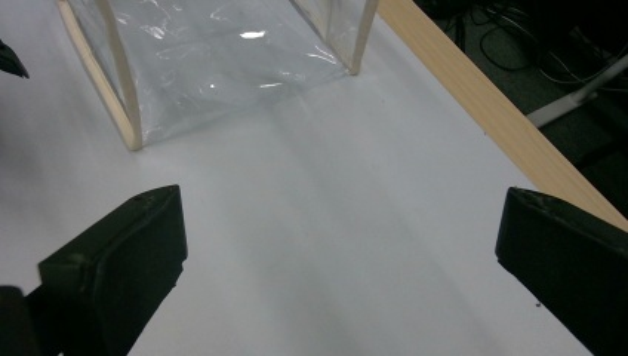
please estimate depth for the spot at (x=145, y=341) Answer: 8.5 inches
Is the separation between the spot at (x=403, y=82) and the camera under 7.5 inches? Answer: no
From this vantage point, how far off is the spot at (x=203, y=183)? Answer: 10.8 inches
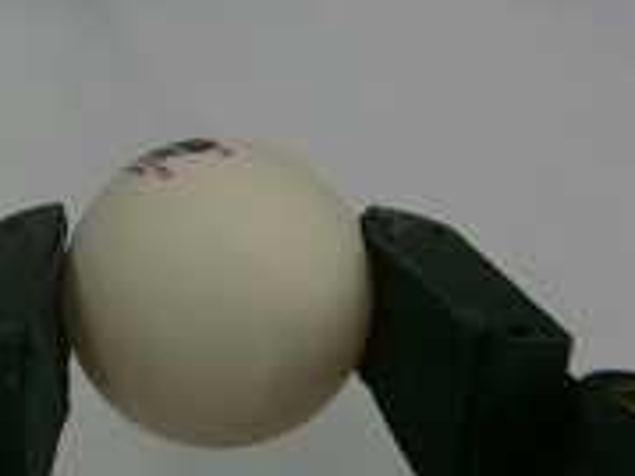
please estimate depth for the spot at (x=427, y=410) Answer: 3.2 inches
Is the separation between the spot at (x=1, y=243) and the camera under 2 inches? Answer: no
From this vantage point, how far off is the spot at (x=246, y=19)? Answer: 9.8 inches
